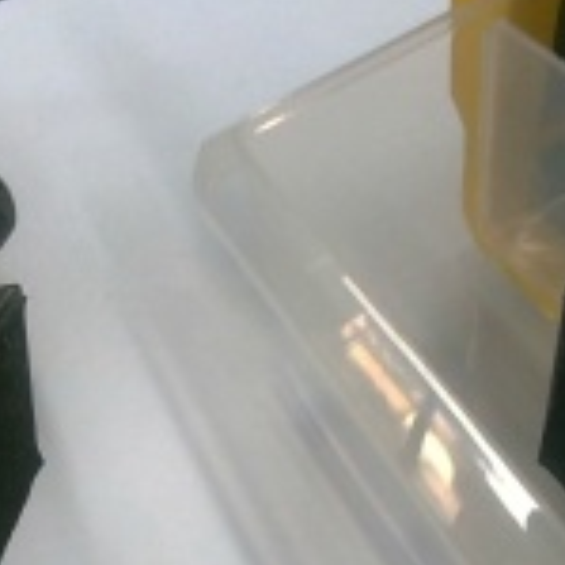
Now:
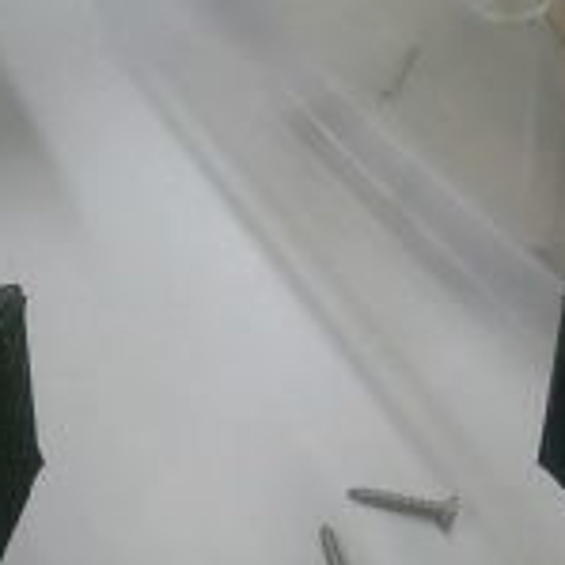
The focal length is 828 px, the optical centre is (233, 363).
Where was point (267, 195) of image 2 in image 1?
[268, 517]
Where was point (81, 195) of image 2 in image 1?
[78, 491]
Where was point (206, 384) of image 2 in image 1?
out of view
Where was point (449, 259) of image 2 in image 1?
out of view
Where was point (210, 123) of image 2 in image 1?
[213, 413]
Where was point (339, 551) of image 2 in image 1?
out of view
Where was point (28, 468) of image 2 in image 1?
on the gripper
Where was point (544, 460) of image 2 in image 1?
on the gripper
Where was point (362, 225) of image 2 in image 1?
out of view
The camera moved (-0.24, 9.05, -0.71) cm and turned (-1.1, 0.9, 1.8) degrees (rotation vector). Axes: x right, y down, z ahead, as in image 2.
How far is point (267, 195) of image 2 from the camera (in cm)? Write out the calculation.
Match in image 1: (268, 517)
Lens distortion: small
Corrected for the turn = (268, 517) rotated by (1.1, -0.9, -1.8) degrees = (259, 500)
Disparity in y = 500 − 195 = 305 px
Pixels from centre = 500 − 363 = 137 px
Depth = (focal length × move down − pixels from centre × move ahead) ÷ disparity = (828 × 9.05 − 137 × (-0.71)) ÷ 305 = (7493.4 − (-97.27)) ÷ 305 = 7590.67 ÷ 305 = 24.9 cm
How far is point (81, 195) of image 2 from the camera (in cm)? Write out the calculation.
Match in image 1: (78, 491)
Lens distortion: small
Corrected for the turn = (78, 491) rotated by (1.1, -0.9, -1.8) degrees = (69, 480)
Disparity in y = 480 − 195 = 285 px
Pixels from centre = 480 − 363 = 117 px
Depth = (focal length × move down − pixels from centre × move ahead) ÷ disparity = (828 × 9.05 − 117 × (-0.71)) ÷ 285 = (7493.4 − (-83.07)) ÷ 285 = 7576.47 ÷ 285 = 26.6 cm
